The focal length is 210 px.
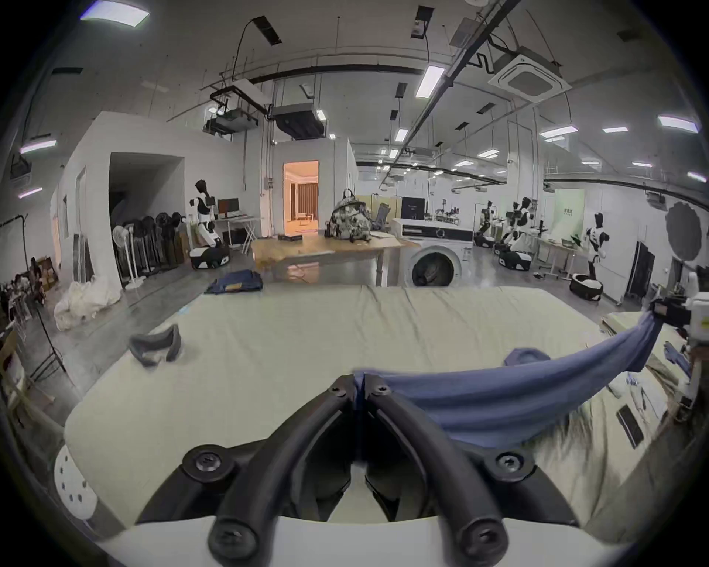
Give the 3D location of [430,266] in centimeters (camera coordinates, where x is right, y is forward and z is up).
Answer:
(60.9, 162.9, 14.4)

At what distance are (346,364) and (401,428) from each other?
0.469m

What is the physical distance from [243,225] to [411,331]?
5601 mm

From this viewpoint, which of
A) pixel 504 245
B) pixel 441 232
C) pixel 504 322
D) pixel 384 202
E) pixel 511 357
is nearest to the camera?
pixel 511 357

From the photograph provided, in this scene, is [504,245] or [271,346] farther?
[504,245]

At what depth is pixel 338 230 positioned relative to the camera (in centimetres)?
132.9

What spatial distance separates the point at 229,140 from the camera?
4371mm

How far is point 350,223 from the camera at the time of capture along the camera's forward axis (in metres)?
1.288

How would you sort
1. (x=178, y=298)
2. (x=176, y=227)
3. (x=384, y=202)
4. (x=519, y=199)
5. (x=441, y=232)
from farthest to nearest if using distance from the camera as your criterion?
(x=384, y=202) > (x=519, y=199) > (x=176, y=227) > (x=178, y=298) > (x=441, y=232)

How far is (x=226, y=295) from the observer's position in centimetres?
82.7

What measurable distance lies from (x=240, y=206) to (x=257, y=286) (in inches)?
223.79

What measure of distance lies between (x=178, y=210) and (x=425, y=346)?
17.431 ft

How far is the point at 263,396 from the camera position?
1.270 ft

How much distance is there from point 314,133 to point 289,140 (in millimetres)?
1049

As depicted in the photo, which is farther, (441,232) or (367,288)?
(441,232)

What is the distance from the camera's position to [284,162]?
5.595m

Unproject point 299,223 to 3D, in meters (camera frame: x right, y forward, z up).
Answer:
(-1.820, 6.616, 2.006)

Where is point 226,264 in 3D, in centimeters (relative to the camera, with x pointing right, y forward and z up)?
(-233.8, 338.7, 36.7)

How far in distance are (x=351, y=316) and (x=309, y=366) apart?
0.282 meters

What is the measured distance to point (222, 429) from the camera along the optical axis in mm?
287

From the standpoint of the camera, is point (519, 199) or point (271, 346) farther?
point (519, 199)

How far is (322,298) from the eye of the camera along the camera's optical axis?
0.876 meters

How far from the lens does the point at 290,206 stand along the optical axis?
6.463 m
